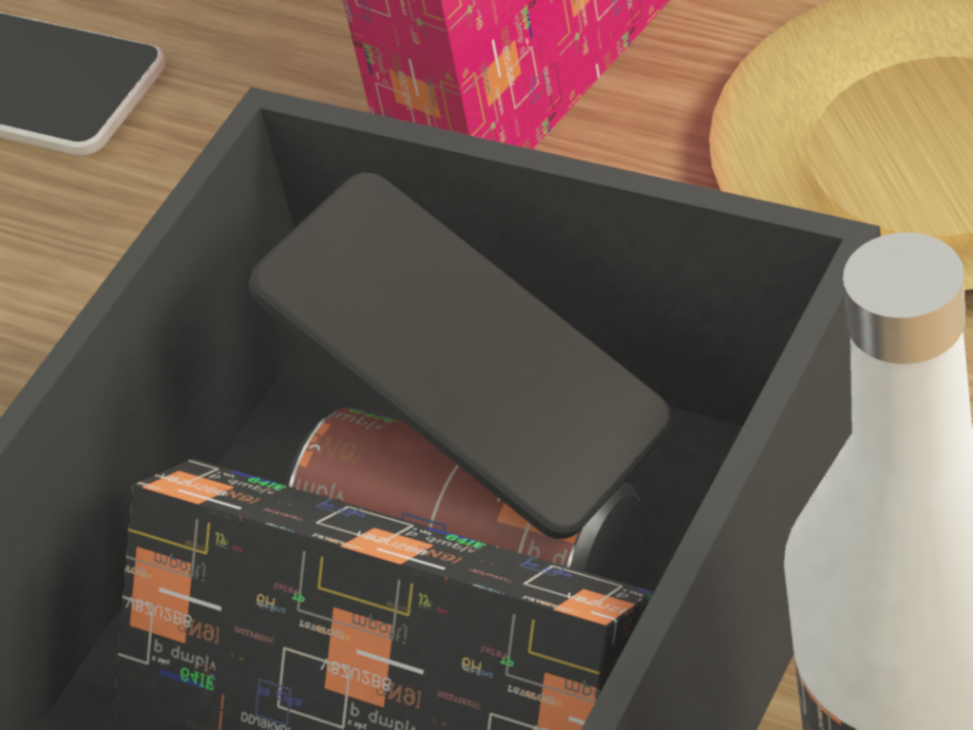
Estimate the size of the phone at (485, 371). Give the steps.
Actual size ≈ 14.9 cm
Edges: (301, 222), (622, 482)
Apparent size = √((622 − 301)² + (482 − 222)²) = 413 px
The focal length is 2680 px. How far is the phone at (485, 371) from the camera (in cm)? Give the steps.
Distance from the camera = focal length × actual size ÷ apparent size = 2680 × 14.9 ÷ 413 = 96.7 cm
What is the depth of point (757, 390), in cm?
102.6
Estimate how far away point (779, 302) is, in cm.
98.3
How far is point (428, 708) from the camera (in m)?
0.900
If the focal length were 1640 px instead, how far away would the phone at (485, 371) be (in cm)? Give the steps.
Distance from the camera = focal length × actual size ÷ apparent size = 1640 × 14.9 ÷ 413 = 59.2 cm
